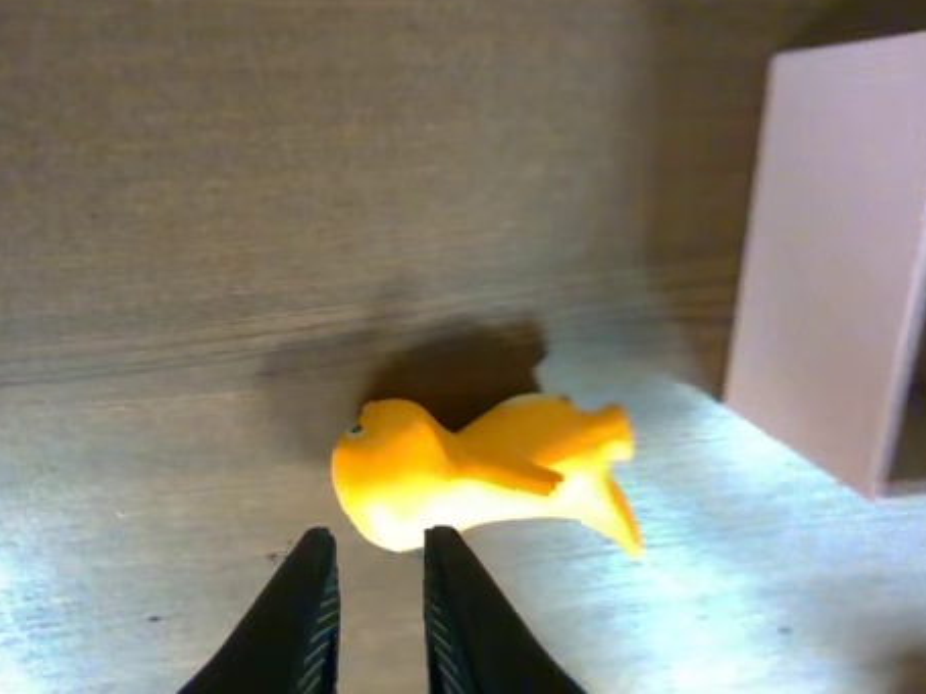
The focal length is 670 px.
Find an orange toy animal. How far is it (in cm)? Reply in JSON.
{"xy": [519, 468], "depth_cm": 29.0}
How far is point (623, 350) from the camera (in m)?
0.358
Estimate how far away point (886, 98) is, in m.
0.259
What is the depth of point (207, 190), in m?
0.306
